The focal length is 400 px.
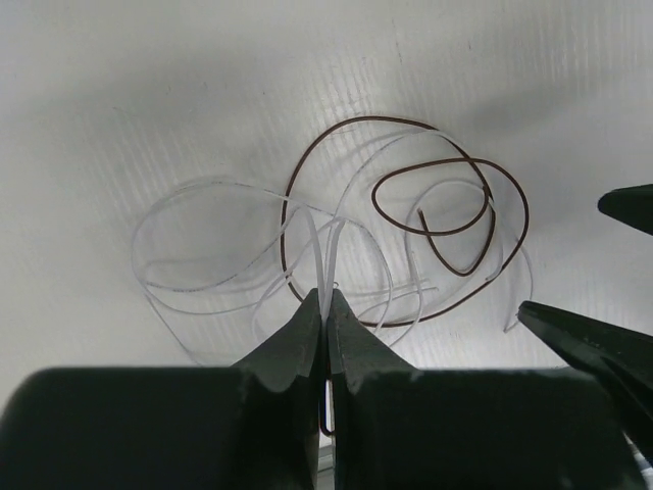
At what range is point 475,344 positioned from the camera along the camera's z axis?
0.753 feet

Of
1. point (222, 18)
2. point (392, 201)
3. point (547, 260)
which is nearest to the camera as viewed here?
point (222, 18)

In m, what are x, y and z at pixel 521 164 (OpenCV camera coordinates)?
(0.098, -0.044, 0.201)

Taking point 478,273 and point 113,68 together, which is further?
point 478,273

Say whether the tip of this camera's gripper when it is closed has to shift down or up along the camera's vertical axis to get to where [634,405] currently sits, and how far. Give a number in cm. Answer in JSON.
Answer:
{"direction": "down", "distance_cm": 2.8}

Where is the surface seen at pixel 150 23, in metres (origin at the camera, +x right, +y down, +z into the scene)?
(-0.074, -0.095, 0.165)

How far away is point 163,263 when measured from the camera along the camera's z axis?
194 millimetres

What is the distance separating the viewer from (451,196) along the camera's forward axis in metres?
0.20

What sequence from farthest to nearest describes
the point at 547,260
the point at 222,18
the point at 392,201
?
the point at 547,260
the point at 392,201
the point at 222,18

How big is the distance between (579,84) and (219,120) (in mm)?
173

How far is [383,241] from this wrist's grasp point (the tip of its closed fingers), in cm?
6.6

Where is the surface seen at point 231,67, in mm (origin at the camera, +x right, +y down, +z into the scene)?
(-43, -80, 173)

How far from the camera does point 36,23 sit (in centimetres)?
16.0

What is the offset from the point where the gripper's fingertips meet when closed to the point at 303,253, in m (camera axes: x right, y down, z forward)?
(-0.011, -0.016, 0.052)

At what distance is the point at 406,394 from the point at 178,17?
0.19 metres

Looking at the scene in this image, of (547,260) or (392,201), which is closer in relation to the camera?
(392,201)

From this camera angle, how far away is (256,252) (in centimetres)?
19.8

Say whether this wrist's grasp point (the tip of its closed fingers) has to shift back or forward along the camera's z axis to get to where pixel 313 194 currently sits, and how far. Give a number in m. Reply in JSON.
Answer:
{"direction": "forward", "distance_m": 0.044}

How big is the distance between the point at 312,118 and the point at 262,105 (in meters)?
0.02

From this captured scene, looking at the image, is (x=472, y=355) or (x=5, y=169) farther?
(x=472, y=355)

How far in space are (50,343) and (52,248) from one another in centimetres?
5.0

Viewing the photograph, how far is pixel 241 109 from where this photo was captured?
17.9cm

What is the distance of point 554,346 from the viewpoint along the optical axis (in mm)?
137

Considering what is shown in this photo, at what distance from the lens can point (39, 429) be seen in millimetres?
30

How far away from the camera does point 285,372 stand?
75 mm

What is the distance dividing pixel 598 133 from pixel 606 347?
13.3 cm

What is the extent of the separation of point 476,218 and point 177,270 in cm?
15.4
